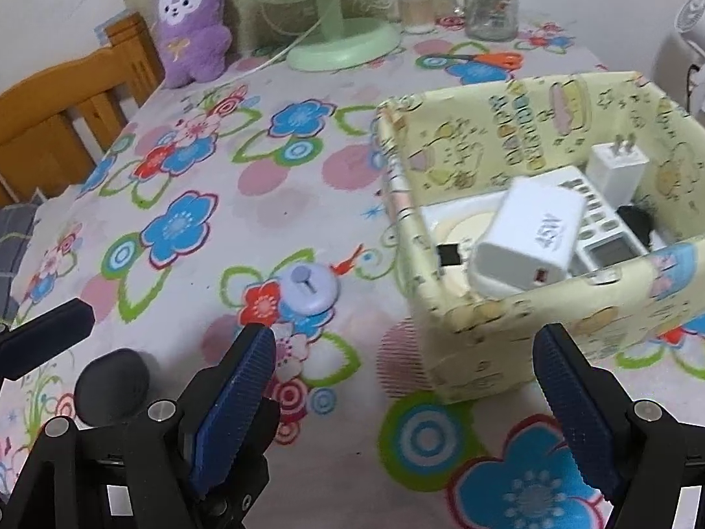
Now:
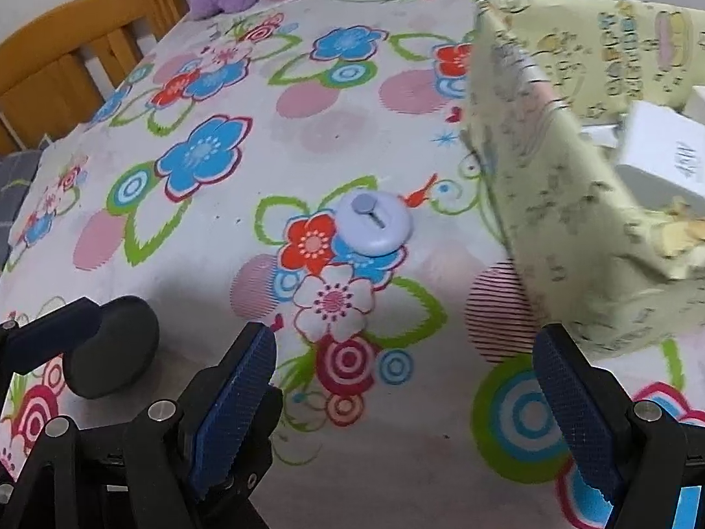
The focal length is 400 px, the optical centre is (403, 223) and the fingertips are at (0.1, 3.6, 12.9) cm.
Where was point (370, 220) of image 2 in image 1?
[306, 287]
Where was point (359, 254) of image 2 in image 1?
[299, 314]
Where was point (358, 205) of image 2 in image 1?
[296, 275]
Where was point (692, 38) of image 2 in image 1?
[590, 101]
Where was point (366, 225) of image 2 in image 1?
[302, 291]
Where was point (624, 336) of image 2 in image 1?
[473, 381]
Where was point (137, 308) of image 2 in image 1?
[131, 358]
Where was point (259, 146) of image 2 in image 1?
[224, 221]
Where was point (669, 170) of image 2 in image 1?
[528, 243]
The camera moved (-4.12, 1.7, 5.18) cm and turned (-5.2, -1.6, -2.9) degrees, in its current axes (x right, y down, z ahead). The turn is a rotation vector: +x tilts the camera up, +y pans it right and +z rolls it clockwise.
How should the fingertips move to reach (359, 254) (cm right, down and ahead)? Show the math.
Match in image 1: (299, 314)
Lens distortion: too large to triangulate
Estimated depth ≈ 20.6 cm
Right of the camera = (x - centre x) * depth / focal length = (359 - 403) * 20.6 / 400 = -2.3 cm
Down from the camera = (y - centre y) * depth / focal length = (254 - 223) * 20.6 / 400 = 1.6 cm
From the fingertips = (right, down, depth) - fingertips = (-2.3, 1.6, 20.6) - (0.1, 3.6, 12.9) = (-2.4, -2.0, 7.7) cm
Between the fingers? no
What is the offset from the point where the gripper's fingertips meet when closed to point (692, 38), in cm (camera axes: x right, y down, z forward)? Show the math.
Match in image 1: (590, 101)
Lens distortion: too large to triangulate
Estimated depth ≈ 18.3 cm
Right of the camera ≈ 18.3 cm
Down from the camera ≈ -11.7 cm
From the fingertips = (right, down, depth) - fingertips = (18.3, -11.7, 18.3) - (0.1, 3.6, 12.9) = (18.2, -15.3, 5.4) cm
Between the fingers? no
